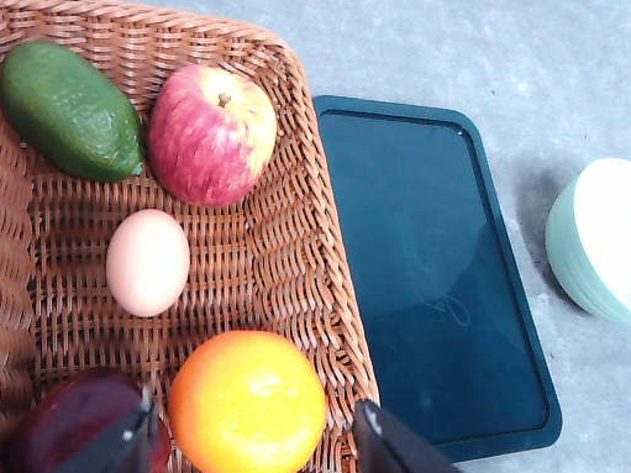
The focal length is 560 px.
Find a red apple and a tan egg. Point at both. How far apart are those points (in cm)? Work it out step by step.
Red apple: at (214, 120), depth ≈ 29.0 cm
Tan egg: at (148, 258), depth ≈ 28.6 cm
Offset in the image plane ≈ 7.9 cm
Depth offset = 29.0 - 28.6 = 0.4 cm
Total distance = sqrt(offset in the image plane^2 + depth offset^2) = sqrt(7.9^2 + 0.4^2) = 7.9 cm
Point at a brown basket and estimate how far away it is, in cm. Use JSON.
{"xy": [30, 314], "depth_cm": 29.2}
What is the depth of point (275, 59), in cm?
35.0
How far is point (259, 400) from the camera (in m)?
0.260
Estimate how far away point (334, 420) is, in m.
0.297
